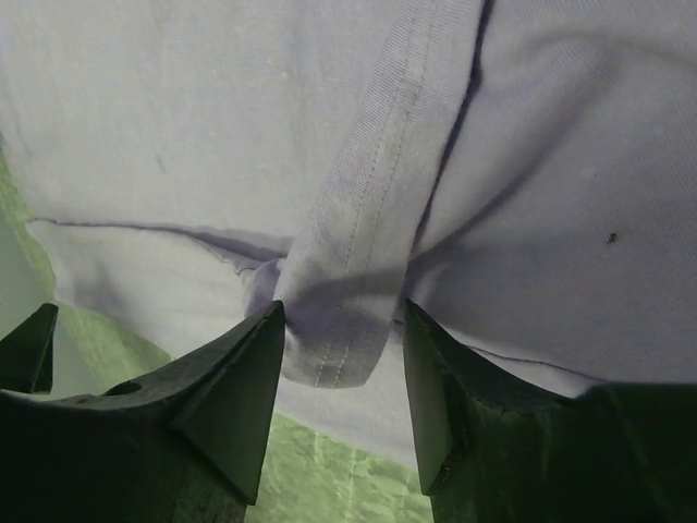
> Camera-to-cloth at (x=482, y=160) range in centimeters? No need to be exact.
13 cm
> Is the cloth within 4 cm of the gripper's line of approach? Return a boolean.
False
